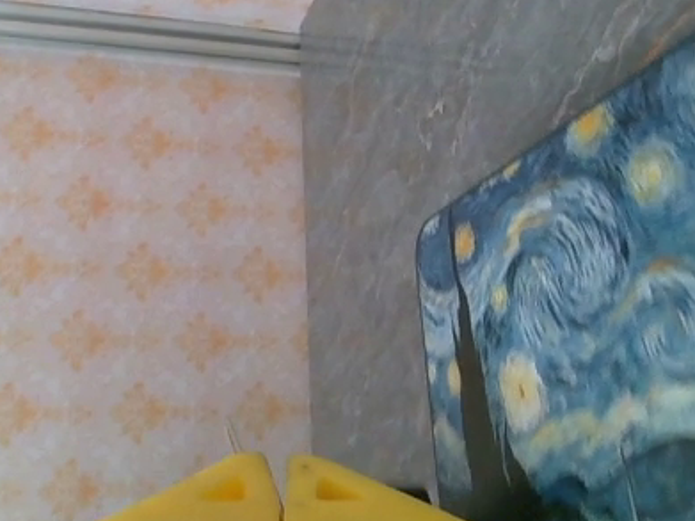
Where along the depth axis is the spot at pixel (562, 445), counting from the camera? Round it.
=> The spot at pixel (562, 445) is at a depth of 19 cm.
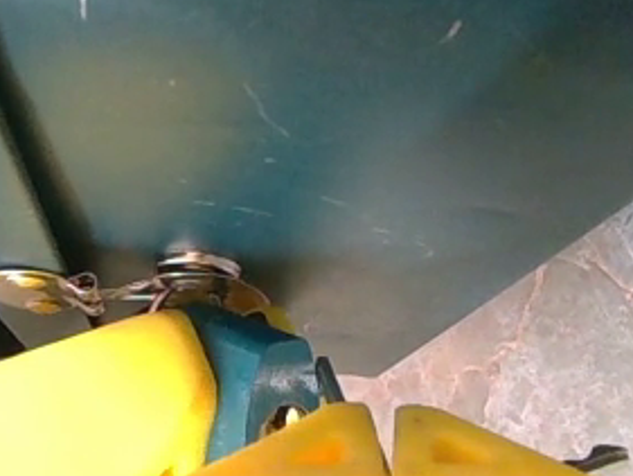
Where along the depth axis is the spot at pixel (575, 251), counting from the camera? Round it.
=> The spot at pixel (575, 251) is at a depth of 19 cm.
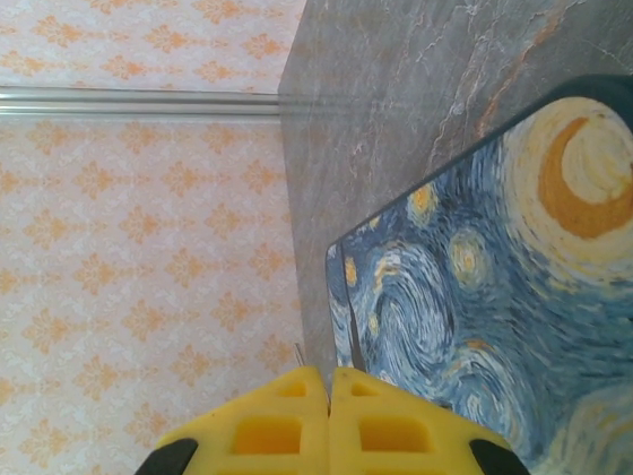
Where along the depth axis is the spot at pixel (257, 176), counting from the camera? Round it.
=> The spot at pixel (257, 176) is at a depth of 73 cm.
